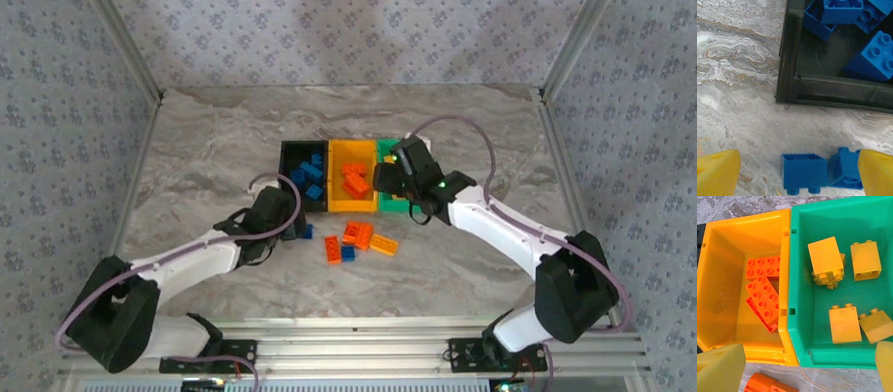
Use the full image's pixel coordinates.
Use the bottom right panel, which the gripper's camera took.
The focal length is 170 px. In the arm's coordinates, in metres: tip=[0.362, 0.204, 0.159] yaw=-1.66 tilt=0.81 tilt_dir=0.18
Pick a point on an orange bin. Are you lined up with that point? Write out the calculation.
Orange bin: at (732, 312)
Where the gripper would land, going straight down: (834, 347)
Gap right in the picture: about -0.150 m
Gap up in the picture: about 0.051 m
Picture right, in the arm's axes = (cos(yaw), sin(yaw)) = (cos(-1.66), sin(-1.66)) = (-0.089, -0.996)
Picture up, in the arm's axes = (-sin(yaw), cos(yaw)) = (0.996, -0.089)
Move = gap right * picture right + gap up * picture up = -0.150 * (-0.089, -0.996) + 0.051 * (0.996, -0.089) = (0.064, 0.145) m
Goal = tip + move = (0.362, 0.204) + (0.064, 0.145) = (0.426, 0.349) m
Distance to move = sqrt(0.064^2 + 0.145^2) = 0.158 m
Lined up (within 0.02 m)? 0.158 >= 0.02, so no
